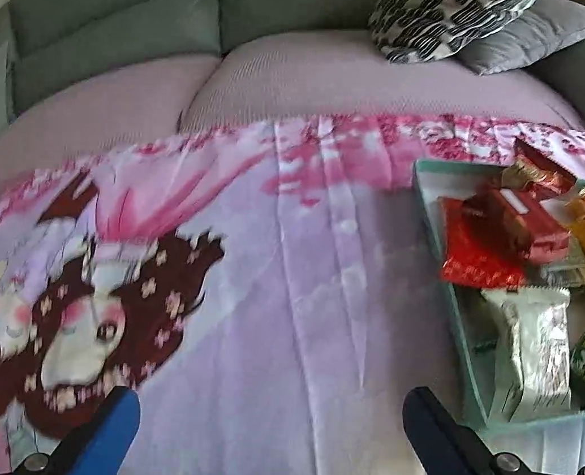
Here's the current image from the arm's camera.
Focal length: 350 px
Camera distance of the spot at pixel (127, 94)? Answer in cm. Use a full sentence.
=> The estimated depth of the spot at pixel (127, 94) from the camera is 66.2 centimetres.
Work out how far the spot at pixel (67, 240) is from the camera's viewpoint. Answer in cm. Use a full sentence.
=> The distance between the lens and the spot at pixel (67, 240) is 29.6 centimetres.
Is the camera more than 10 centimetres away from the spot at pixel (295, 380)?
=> Yes.
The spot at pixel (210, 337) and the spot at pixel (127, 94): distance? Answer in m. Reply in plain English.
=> Straight-line distance, the spot at pixel (210, 337) to the spot at pixel (127, 94): 0.665 metres.
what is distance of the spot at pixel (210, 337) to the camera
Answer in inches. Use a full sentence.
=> Along the camera's viewing axis, the spot at pixel (210, 337) is 8.6 inches out.
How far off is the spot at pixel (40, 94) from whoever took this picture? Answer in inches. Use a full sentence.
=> The camera sees the spot at pixel (40, 94) at a depth of 34.5 inches.
